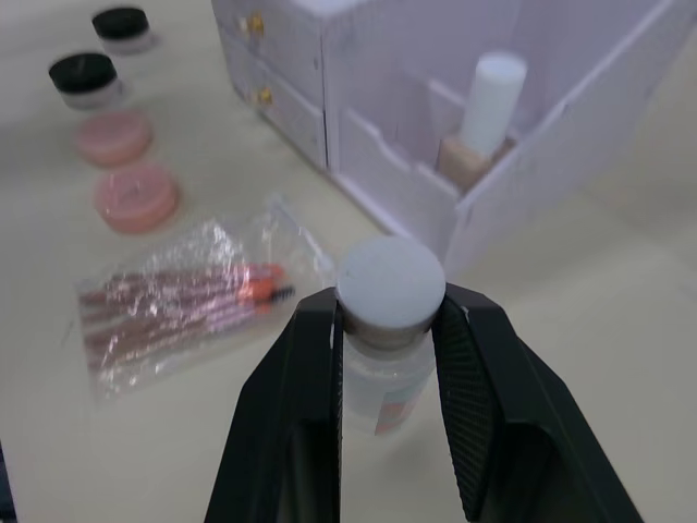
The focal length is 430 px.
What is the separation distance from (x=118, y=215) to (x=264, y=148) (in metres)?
0.124

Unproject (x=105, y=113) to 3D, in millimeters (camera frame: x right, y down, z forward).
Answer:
(-220, -129, 387)

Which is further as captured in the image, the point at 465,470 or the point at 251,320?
the point at 251,320

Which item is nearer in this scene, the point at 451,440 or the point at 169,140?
the point at 451,440

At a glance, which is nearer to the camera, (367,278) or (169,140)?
(367,278)

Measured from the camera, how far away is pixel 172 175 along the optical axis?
0.336 meters

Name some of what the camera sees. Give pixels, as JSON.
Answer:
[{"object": "clear bottle", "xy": [383, 328]}]

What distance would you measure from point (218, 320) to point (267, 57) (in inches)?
7.50

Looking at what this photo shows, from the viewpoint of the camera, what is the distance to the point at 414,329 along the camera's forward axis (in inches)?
3.39

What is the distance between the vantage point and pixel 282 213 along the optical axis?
309mm

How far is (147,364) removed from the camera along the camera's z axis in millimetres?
237

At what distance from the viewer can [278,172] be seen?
337mm

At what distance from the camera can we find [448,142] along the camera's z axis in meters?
0.236

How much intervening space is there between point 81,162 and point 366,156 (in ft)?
0.787

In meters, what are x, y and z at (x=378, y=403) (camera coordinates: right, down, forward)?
(0.008, 0.040, 0.117)

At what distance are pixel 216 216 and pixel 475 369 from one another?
0.886 ft

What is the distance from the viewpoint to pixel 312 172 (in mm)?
337

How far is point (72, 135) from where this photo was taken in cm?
36.9
